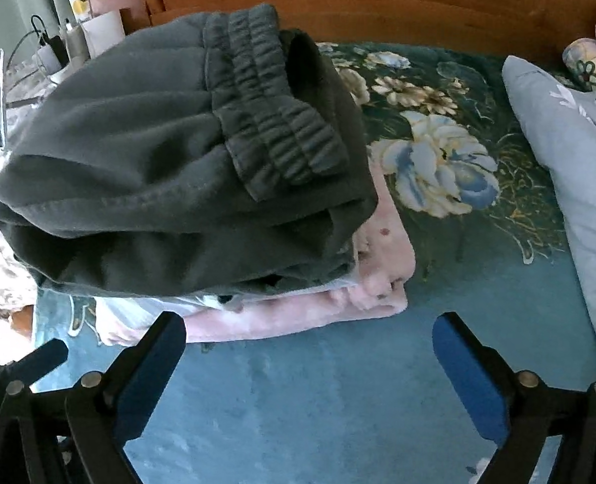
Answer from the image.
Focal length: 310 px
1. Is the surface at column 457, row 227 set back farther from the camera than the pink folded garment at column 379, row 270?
Yep
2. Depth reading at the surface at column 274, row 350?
25.8 centimeters
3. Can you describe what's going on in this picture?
A stack of folded clothes, with a dark garment on top and a pink one lower down, rests on a teal surface printed with large flowers. The two jaws of a gripper reach in from the bottom corners. A pale grey cushion or pillow sits at the right, with brown wood along the top and some clutter at the upper left.
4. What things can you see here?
I can see a stack of folded clothes, a teal floral cover, a pale grey cushion or pillow, brown wood, some clutter with cables, and two gripper jaws.
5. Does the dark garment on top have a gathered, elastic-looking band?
Yes, it does.
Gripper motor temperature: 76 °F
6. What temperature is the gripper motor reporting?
The gripper motor is reporting 76 °F.
